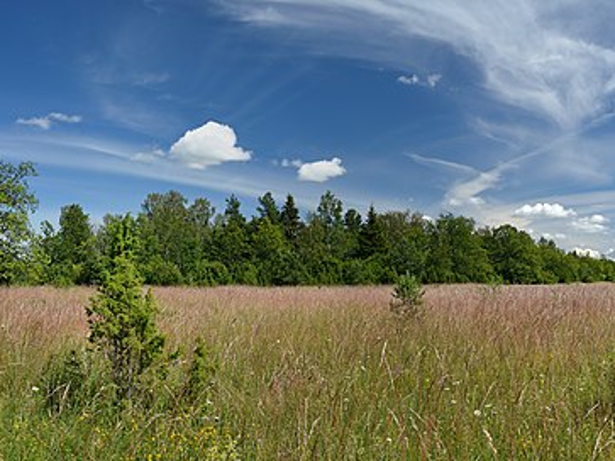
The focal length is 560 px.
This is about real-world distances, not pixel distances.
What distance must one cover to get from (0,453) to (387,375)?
255cm

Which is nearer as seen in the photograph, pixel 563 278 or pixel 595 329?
pixel 595 329

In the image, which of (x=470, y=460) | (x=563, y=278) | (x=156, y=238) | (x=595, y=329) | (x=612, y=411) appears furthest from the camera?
(x=563, y=278)

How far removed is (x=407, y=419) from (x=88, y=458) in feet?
5.89

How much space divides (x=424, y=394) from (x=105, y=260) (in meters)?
2.40

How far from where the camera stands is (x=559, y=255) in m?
57.3

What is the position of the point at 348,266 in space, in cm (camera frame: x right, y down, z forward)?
(258, 220, 3363)

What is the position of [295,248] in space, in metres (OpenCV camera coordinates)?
(-0.71, 1.41, 44.60)

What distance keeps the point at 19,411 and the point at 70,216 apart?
49.4 meters

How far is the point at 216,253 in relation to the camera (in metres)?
42.1

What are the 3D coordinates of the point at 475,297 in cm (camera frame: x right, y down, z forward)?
(355, 141, 1138)

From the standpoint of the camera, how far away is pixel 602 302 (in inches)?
384

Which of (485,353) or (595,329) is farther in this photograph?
(595,329)

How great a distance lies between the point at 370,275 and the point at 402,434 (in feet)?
95.8

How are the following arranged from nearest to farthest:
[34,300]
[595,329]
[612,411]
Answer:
[612,411]
[595,329]
[34,300]

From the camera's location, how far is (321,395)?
142 inches

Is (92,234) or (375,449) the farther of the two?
(92,234)

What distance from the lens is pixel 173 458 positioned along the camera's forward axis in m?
2.93

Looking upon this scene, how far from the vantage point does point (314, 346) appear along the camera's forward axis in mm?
5958

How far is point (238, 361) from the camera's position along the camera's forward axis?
17.8 feet

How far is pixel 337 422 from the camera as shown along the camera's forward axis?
10.5 ft

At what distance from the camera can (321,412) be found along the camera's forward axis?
10.9 feet

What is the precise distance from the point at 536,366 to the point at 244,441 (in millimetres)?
2761
